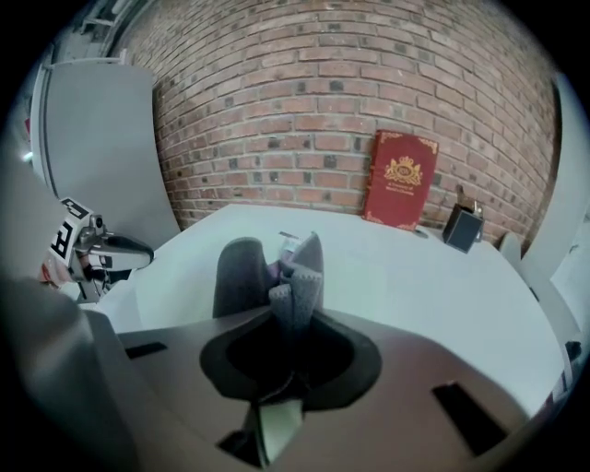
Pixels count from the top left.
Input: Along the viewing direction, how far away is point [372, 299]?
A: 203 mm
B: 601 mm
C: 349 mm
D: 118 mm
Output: A: 203 mm
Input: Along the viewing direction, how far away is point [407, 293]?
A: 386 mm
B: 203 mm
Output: B: 203 mm
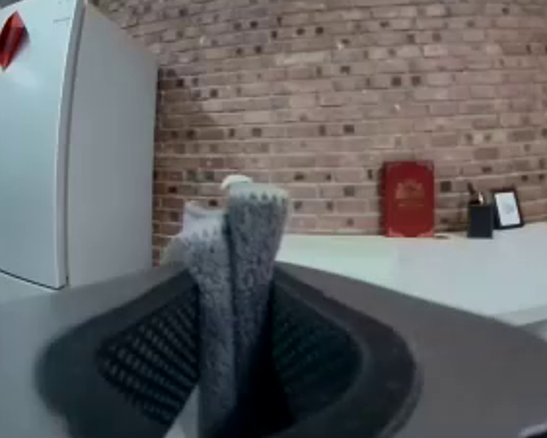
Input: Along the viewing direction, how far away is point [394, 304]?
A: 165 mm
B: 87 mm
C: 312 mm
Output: B: 87 mm
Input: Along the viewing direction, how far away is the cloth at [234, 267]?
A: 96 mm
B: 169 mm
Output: A: 96 mm
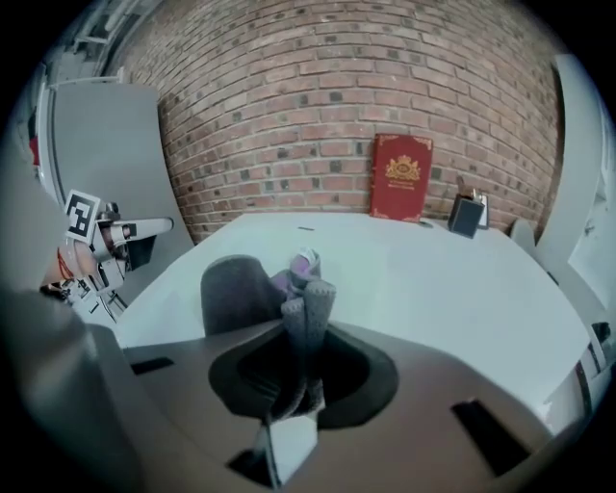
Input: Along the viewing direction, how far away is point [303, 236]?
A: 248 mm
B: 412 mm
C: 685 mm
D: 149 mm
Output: B: 412 mm
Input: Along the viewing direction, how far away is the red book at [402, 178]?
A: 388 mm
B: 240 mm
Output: A: 388 mm
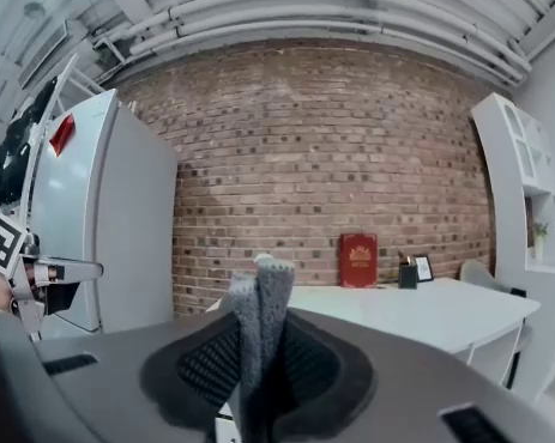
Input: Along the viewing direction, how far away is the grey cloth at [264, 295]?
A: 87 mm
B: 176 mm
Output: A: 87 mm
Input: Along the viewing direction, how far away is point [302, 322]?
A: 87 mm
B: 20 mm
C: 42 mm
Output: A: 87 mm
